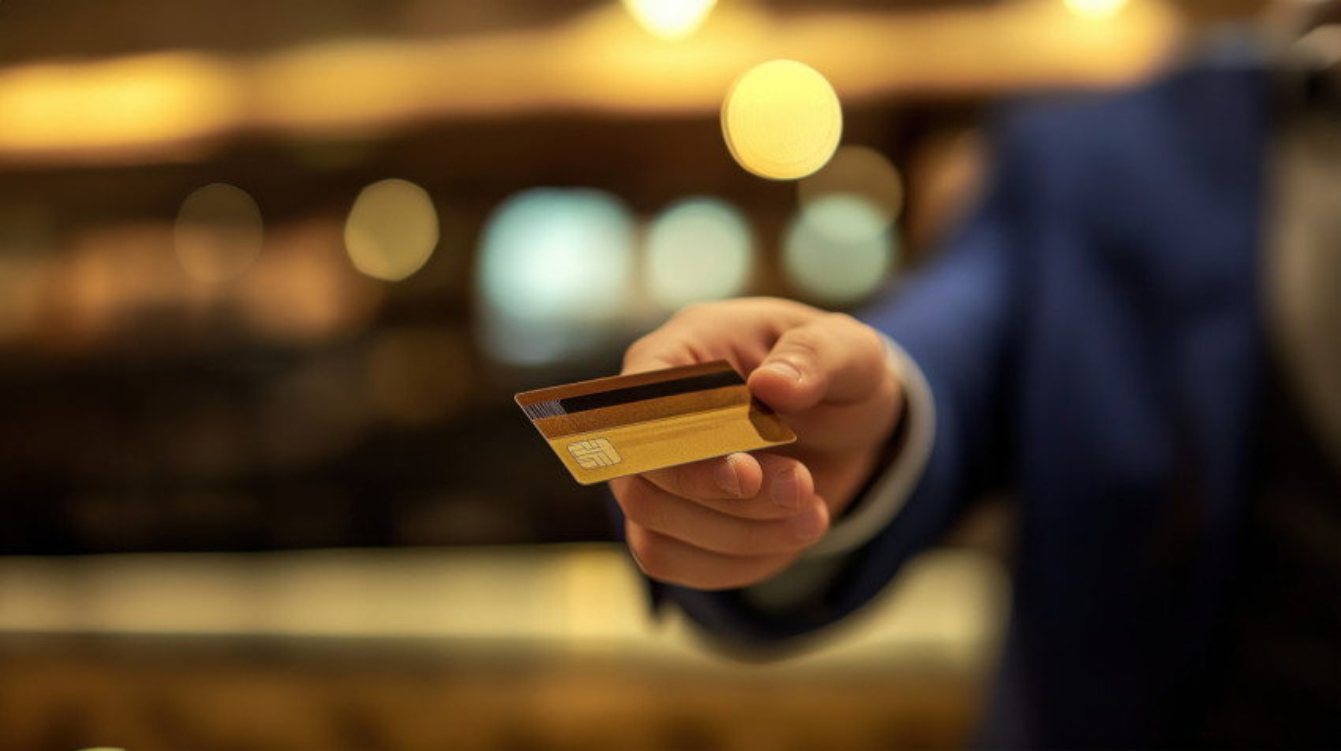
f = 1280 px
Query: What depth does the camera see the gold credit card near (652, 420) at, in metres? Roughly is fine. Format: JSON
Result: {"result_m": 0.47}
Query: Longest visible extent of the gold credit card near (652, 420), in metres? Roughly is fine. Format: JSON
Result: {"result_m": 0.09}
